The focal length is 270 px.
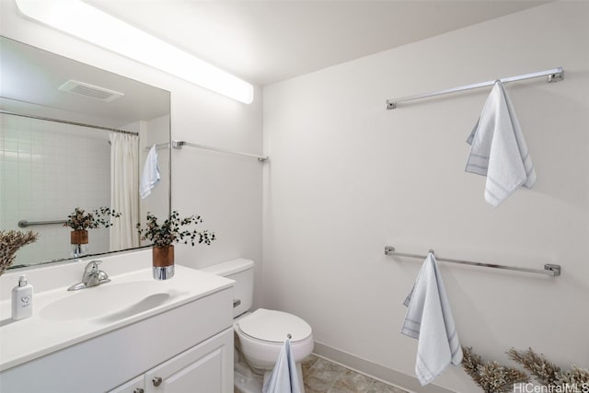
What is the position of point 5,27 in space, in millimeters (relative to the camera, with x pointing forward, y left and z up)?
(1070, 1162, 682)

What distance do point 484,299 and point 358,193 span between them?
921 millimetres

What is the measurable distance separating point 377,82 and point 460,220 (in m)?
1.01

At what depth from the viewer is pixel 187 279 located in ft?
4.46

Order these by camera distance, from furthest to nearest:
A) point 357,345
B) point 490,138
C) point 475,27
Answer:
point 357,345 → point 475,27 → point 490,138

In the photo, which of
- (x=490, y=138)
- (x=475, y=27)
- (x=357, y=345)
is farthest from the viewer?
(x=357, y=345)

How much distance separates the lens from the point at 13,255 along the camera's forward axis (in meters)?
0.87

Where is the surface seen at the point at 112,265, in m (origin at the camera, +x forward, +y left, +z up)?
(1.37, 0.94, -0.36)

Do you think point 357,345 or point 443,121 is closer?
point 443,121

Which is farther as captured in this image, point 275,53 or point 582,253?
point 275,53

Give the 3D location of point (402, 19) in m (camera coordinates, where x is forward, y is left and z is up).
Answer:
(1.42, -0.58, 0.95)

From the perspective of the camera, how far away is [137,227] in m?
1.49

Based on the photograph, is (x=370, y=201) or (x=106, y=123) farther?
(x=370, y=201)

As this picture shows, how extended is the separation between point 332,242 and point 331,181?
45 cm

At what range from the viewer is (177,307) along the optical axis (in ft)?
3.54

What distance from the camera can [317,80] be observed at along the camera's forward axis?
2.00 metres

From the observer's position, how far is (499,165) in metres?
1.15

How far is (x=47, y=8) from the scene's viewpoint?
3.67 ft

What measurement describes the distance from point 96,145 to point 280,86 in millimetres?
1396

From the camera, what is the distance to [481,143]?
48.3 inches

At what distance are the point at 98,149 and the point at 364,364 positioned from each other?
2077 millimetres

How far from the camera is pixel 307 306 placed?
2.07 metres

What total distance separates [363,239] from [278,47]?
1.37 meters
